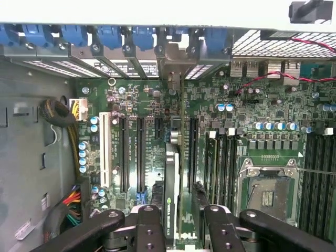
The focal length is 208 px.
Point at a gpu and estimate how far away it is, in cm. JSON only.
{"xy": [172, 178], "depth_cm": 17.6}
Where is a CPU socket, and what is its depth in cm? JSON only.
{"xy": [271, 192], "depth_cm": 25.3}
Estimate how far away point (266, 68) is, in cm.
21.3
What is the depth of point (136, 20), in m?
0.09
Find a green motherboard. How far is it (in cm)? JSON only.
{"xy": [210, 104], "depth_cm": 24.1}
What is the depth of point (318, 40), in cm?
13.2
